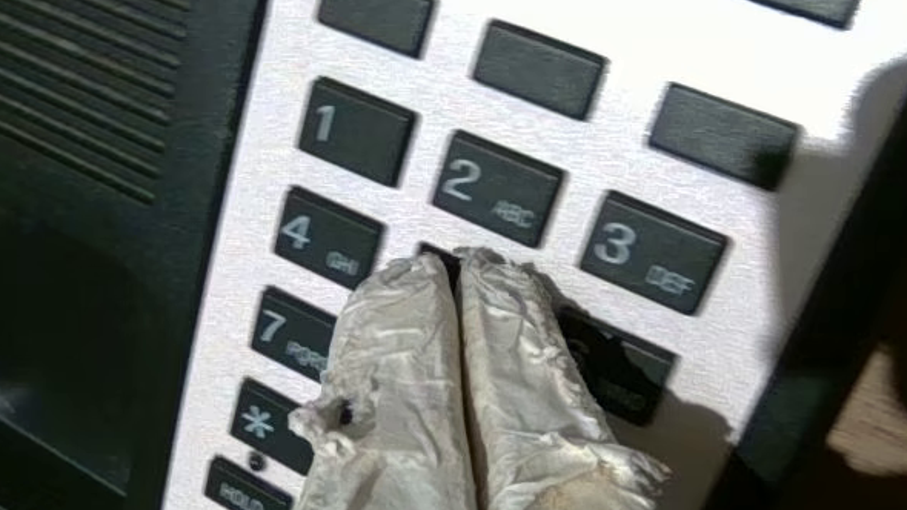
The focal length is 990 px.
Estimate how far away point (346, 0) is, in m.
0.120
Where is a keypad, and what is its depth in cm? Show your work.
Pixel: (494, 186)
Edge pixels: (443, 164), (550, 211)
Apparent size = √((550 - 443)² + (211 - 164)²) = 117 px
Physical size ≈ 1.4 cm
Depth = focal length · physical size / apparent size = 990 · 1.4 / 117 = 11.8 cm
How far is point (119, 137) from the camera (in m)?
0.140
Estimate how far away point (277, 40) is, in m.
0.126
